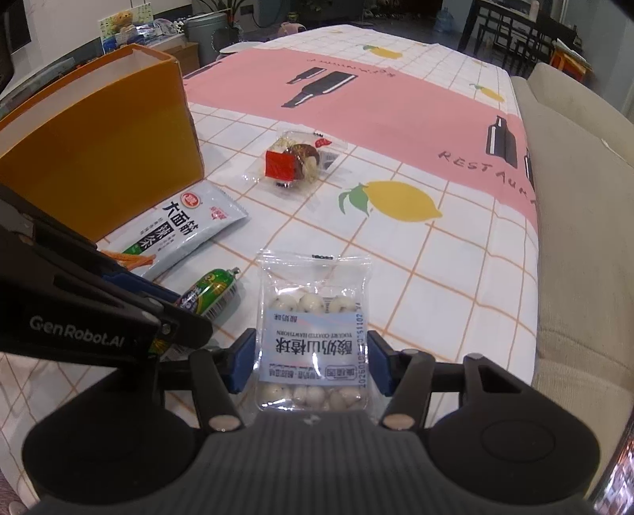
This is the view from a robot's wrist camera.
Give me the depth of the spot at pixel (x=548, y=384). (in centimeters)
Somewhere near 14.7 centimeters.
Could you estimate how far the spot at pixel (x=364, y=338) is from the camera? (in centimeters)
About 12.8 centimeters from the camera.
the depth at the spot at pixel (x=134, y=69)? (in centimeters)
Close to 26.1 centimeters.
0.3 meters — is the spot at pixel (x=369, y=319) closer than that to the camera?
yes
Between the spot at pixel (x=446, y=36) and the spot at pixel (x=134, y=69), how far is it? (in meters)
~4.223 meters
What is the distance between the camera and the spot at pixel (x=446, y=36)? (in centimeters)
The depth is 272.0 centimeters.
